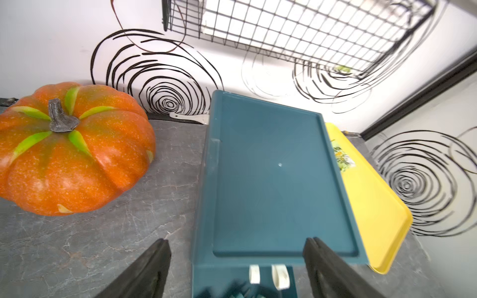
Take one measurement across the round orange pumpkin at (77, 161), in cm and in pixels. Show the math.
Actual span ≈ 20.6 cm
Edges: (77, 83), (77, 212)
Apparent span = 212 - 83 = 129 px
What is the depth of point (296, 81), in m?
0.463
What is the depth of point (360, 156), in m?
0.585
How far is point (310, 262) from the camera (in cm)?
8.8
